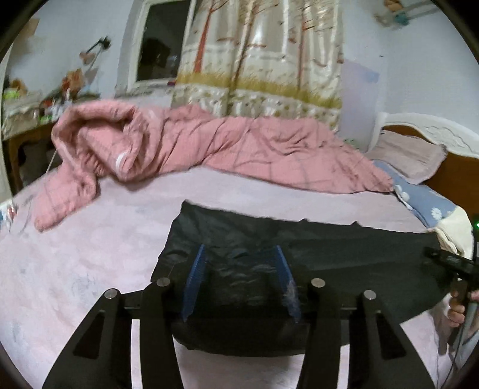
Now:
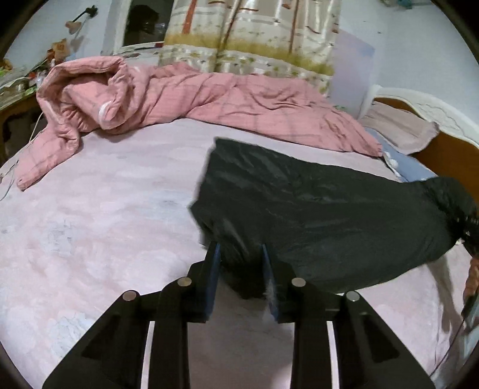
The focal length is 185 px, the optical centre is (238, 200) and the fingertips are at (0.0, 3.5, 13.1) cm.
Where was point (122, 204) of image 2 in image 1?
[142, 264]
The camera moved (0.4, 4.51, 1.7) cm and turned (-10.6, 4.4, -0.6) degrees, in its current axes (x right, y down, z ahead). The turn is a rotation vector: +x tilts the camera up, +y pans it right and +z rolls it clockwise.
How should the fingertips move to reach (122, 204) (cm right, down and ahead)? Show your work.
In image 1: (142, 264)
Lens distortion: too large to triangulate
Depth by eye ≈ 22.8 cm
Right of the camera ≈ -16.7 cm
Down from the camera ≈ 0.7 cm
From the fingertips = (right, down, depth) - fingertips = (-16.7, 0.7, 22.8) - (0.0, 3.5, 13.1) = (-16.7, -2.8, 9.7) cm
Between the fingers? no
